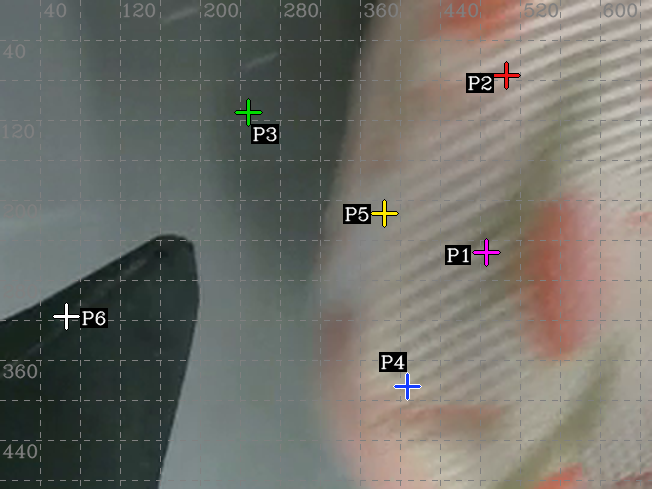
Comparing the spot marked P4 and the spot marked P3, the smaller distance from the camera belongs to the spot marked P4.
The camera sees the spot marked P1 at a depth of 6.6 in.
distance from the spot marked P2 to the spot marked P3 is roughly 3.0 in
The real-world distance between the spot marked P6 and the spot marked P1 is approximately 3.2 in.
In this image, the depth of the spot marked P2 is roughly 6.2 in.
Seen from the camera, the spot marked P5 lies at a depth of 6.6 in.
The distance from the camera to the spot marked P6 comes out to 4.4 in.
